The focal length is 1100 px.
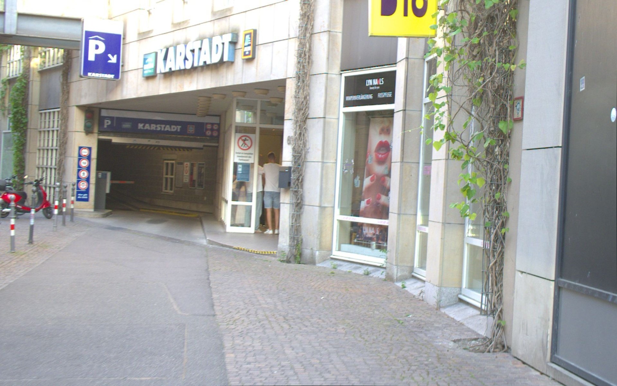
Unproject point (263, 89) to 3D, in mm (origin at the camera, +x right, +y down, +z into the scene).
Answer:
(-878, -2019, 22546)

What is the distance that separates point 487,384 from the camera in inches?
321

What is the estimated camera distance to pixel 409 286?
15109mm

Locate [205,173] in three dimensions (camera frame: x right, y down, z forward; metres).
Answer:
(-3.39, -0.52, 36.97)

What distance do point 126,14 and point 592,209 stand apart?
2285 centimetres

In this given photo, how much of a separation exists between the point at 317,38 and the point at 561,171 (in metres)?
11.0

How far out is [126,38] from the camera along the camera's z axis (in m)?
28.2

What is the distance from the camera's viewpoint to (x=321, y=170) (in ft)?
61.5

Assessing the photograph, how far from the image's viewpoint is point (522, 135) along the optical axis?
32.1 ft

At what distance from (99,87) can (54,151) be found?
6267mm

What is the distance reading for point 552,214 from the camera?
8548mm

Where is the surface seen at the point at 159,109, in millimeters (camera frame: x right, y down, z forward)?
(-4361, -2347, 32749)

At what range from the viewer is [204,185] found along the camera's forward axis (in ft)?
121

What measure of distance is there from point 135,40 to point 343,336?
63.2ft

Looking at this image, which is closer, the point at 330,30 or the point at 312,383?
the point at 312,383

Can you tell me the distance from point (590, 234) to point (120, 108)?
26191mm

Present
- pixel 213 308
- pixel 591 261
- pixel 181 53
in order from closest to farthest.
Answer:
pixel 591 261
pixel 213 308
pixel 181 53

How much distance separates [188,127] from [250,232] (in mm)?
9018

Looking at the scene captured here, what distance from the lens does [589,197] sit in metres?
7.91

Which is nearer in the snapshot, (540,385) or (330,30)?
(540,385)

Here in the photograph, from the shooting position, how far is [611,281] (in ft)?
24.0

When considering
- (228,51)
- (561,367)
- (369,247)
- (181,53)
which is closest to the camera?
(561,367)
